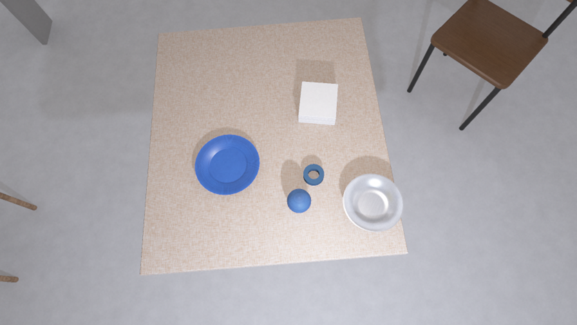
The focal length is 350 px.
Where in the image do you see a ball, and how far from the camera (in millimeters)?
(299,200), 932 millimeters

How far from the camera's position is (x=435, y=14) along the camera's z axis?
2.414 meters

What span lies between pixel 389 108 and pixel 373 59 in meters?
0.372

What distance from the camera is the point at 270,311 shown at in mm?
1743

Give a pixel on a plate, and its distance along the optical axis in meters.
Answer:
(227,164), 1.042 meters

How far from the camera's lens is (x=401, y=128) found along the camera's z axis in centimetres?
210.0

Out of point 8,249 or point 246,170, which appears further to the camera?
point 8,249

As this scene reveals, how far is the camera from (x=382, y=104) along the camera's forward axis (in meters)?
2.163

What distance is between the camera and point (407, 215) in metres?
1.905

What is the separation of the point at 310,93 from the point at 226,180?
36.6cm

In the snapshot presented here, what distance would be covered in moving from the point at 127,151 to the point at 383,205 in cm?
165.4

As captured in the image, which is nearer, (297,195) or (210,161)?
(297,195)

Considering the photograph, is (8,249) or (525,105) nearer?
(8,249)

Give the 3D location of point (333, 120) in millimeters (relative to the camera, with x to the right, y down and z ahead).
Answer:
(136, -125, 1062)

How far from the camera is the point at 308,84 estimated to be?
1.092m

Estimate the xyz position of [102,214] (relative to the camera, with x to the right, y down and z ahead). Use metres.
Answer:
(-1.028, 0.286, 1.949)

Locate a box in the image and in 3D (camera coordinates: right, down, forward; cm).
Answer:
[318,103], at (9.0, -17.8, 106.6)

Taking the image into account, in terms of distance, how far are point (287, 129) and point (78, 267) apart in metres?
1.483

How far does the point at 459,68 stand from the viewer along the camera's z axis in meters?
2.245

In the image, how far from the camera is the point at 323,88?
1085 millimetres
